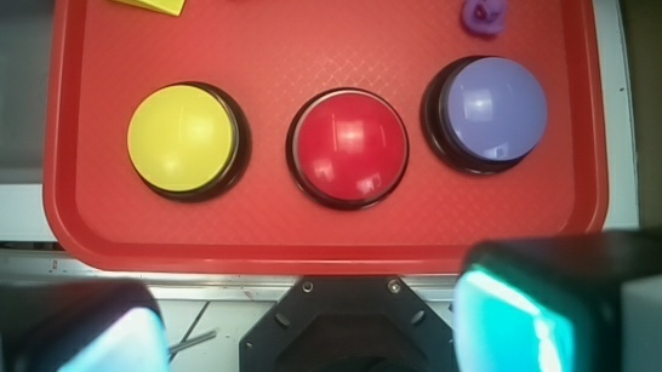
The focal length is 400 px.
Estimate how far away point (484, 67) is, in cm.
26.6
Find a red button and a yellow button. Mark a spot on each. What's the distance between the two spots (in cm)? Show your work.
Red button: pixel (348, 147), depth ~ 25.9 cm
Yellow button: pixel (181, 137), depth ~ 25.7 cm
Difference across the image ~ 10.8 cm
Depth difference = 25.9 - 25.7 = 0.2 cm
Total distance = sqrt(difference across the image**2 + depth difference**2) = sqrt(10.8**2 + 0.2**2) = 10.8 cm
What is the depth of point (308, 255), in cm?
28.1
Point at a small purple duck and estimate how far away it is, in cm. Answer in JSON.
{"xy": [484, 11], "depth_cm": 28.5}
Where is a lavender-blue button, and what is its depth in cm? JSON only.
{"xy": [490, 107], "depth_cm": 26.4}
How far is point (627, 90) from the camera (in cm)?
30.2
